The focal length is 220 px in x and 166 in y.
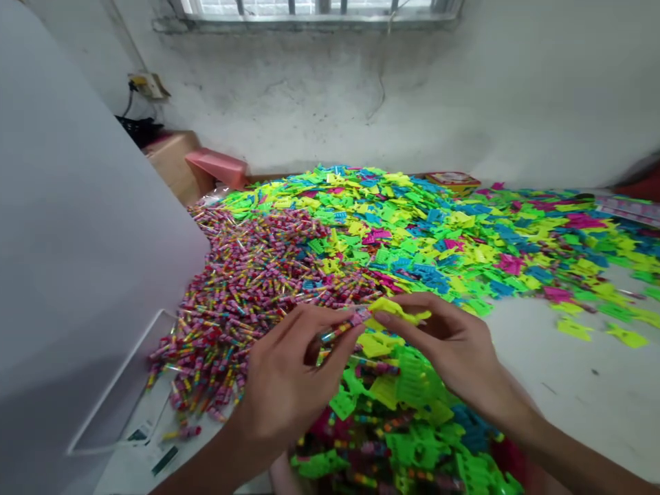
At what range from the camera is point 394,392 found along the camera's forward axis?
0.821 ft

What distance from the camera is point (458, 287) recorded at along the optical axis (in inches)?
22.27

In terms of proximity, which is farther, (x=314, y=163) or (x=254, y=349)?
(x=314, y=163)

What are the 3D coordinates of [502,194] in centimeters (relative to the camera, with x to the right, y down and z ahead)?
(86.8, -35.9, 114.7)

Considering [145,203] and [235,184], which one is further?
[235,184]

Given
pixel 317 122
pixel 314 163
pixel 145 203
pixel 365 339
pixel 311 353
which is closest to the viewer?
pixel 311 353

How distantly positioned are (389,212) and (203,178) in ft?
2.58

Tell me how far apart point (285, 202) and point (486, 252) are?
63.6 centimetres

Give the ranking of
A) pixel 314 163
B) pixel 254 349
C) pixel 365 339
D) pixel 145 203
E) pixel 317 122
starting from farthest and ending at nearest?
pixel 314 163, pixel 317 122, pixel 145 203, pixel 365 339, pixel 254 349

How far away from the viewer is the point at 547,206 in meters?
0.90

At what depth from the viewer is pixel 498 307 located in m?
0.57

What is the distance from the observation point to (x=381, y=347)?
0.941 feet

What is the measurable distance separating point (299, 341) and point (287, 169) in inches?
43.04

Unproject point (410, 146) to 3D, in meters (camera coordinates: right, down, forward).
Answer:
(0.351, -0.593, 0.977)

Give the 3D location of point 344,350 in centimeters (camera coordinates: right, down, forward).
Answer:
(1.1, 11.3, 18.2)

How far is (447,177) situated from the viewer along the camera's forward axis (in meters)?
1.05

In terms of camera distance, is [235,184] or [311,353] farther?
[235,184]

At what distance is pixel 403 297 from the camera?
0.22m

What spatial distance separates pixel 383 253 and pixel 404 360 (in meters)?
0.38

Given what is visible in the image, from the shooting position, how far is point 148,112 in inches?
30.51

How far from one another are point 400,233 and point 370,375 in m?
0.52

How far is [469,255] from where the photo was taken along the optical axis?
0.66 metres

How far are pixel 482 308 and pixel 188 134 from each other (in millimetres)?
1248
